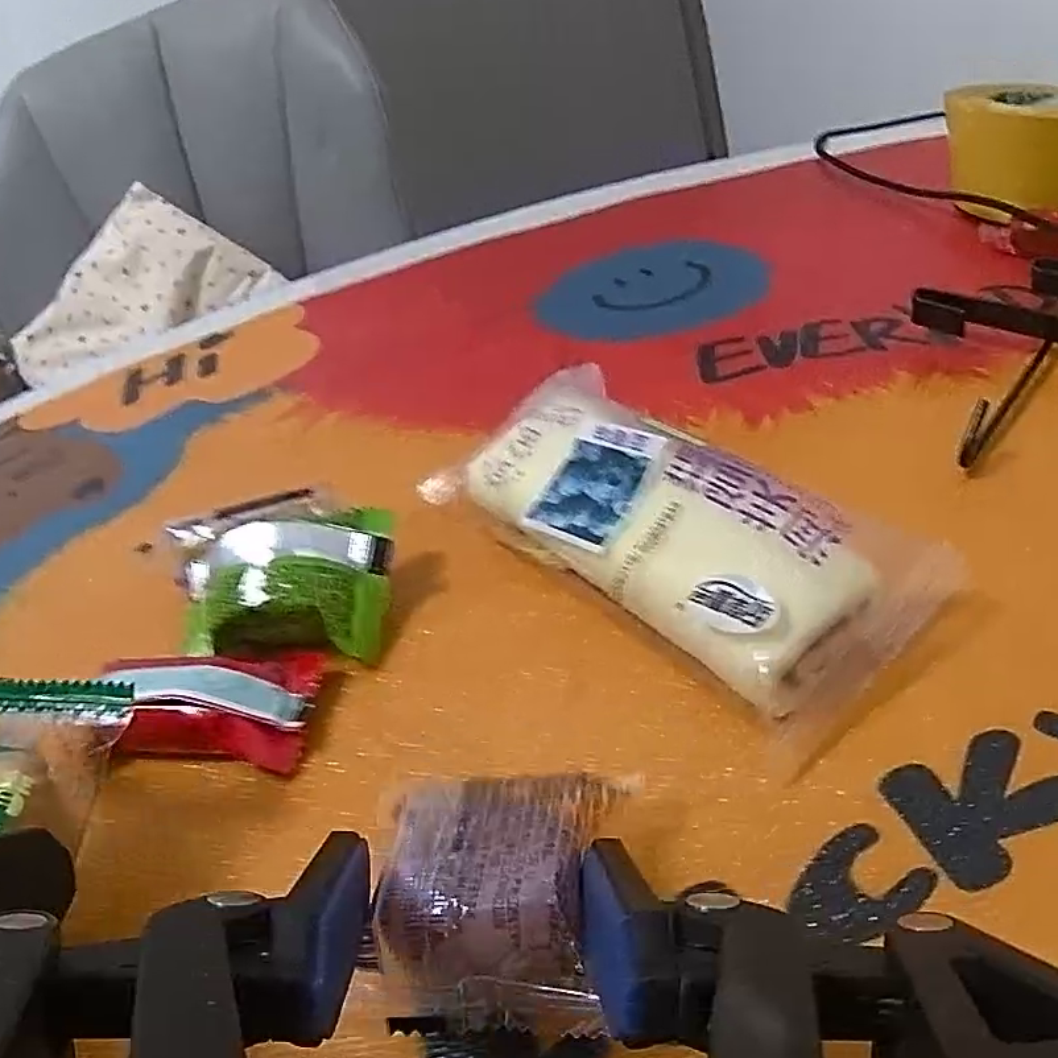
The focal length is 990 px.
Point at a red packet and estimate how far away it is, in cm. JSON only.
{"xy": [219, 724], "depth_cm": 23.3}
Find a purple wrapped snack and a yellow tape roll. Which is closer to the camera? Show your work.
Purple wrapped snack: pixel (483, 899), depth ~ 13.2 cm
Yellow tape roll: pixel (1030, 140), depth ~ 32.5 cm
Compare the depths: 13.2 < 32.5
Closer: purple wrapped snack
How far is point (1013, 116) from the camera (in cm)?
32.6
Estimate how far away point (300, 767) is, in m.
0.23
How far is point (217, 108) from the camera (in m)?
0.91
